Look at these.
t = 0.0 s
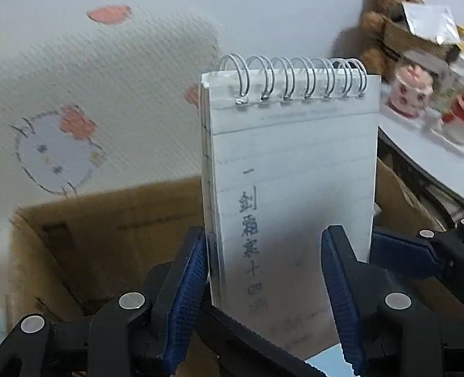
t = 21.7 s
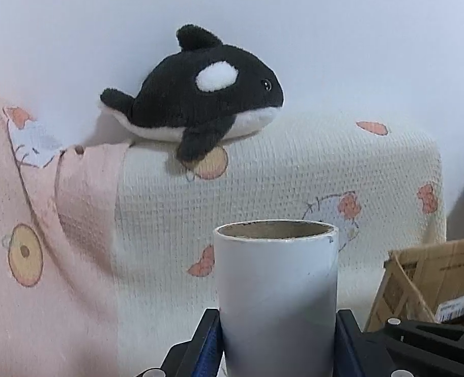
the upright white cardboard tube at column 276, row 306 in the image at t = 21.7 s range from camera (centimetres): 9
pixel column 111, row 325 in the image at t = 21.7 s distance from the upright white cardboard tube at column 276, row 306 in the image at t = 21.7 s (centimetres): 40
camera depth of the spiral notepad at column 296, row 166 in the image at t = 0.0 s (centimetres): 12
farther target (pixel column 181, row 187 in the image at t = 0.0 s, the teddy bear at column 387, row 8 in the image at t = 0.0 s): teddy bear at column 387, row 8 in the image at t = 0.0 s
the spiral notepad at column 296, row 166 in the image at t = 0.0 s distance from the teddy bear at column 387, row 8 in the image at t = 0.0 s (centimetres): 73
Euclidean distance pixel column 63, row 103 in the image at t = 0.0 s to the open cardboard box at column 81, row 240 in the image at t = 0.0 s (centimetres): 19
